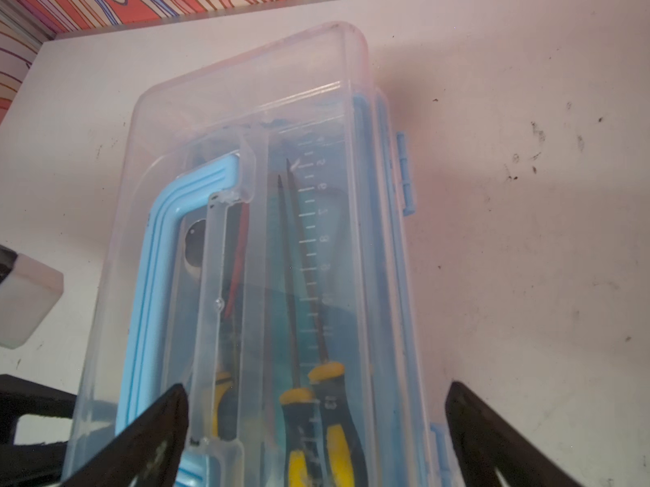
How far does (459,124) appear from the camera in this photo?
234mm

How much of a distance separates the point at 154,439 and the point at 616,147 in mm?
300

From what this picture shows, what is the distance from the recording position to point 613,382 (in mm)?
166

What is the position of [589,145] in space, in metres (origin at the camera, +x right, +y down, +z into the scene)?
(0.188, -0.065, 0.204)

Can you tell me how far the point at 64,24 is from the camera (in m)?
0.506

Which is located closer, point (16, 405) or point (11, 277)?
point (11, 277)

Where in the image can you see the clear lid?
(276, 76)

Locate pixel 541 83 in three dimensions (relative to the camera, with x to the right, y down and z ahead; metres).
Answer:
(0.171, -0.119, 0.225)

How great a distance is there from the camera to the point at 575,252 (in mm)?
188

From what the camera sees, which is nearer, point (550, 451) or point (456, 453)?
point (456, 453)

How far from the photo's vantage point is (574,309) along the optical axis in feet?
0.591

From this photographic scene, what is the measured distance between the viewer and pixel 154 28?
408 mm

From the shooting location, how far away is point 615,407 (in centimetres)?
16.3

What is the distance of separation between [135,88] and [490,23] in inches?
17.34

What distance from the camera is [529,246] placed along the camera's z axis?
7.71 inches

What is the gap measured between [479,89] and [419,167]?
0.081m

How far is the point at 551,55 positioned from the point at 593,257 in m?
0.156

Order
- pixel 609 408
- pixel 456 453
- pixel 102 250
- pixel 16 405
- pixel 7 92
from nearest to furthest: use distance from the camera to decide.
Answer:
pixel 456 453 < pixel 16 405 < pixel 609 408 < pixel 102 250 < pixel 7 92
